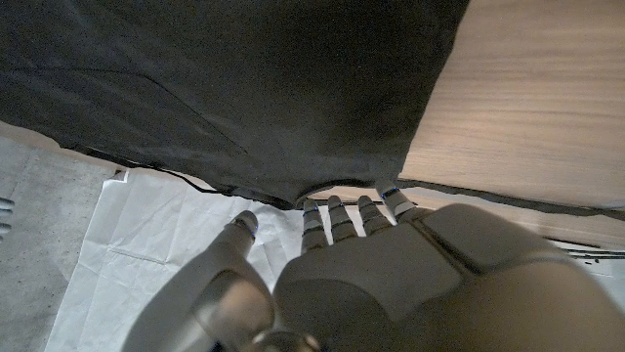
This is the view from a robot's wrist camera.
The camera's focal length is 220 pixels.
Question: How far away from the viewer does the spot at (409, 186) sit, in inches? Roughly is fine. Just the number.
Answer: 11

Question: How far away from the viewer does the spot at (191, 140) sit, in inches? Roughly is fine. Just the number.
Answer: 11

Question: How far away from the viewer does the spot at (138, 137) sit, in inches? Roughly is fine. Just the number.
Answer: 13

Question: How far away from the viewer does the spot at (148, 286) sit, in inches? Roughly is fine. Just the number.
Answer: 27

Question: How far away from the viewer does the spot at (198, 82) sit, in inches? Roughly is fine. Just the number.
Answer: 6

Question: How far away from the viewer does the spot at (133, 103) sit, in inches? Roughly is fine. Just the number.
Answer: 9

